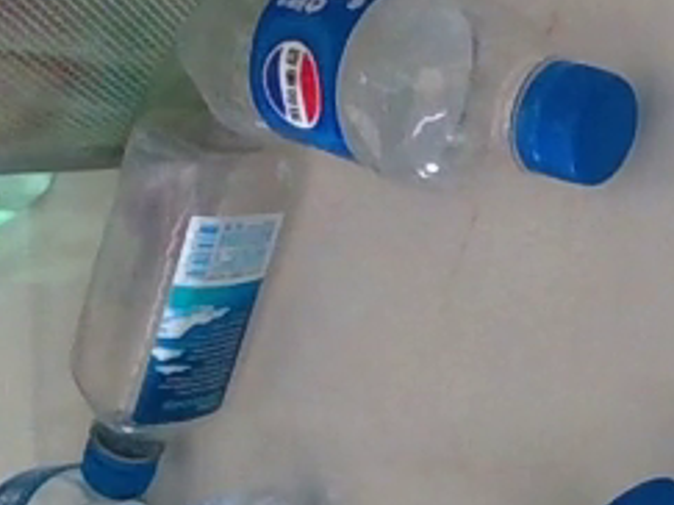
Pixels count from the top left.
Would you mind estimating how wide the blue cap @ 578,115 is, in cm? Around 3.1 cm
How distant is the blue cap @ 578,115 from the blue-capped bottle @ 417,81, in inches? Around 1.8 in
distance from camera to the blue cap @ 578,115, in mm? Around 267 mm
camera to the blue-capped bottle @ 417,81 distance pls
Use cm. Around 29.1 cm
